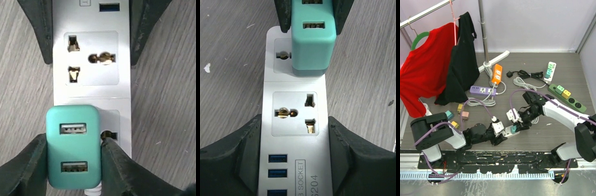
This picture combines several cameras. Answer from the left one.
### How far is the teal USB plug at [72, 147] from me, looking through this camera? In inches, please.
Roughly 5.1 inches.

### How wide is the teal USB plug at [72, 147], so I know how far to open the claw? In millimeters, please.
Roughly 24 millimeters.

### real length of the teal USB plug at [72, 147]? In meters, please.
Roughly 0.039 meters.

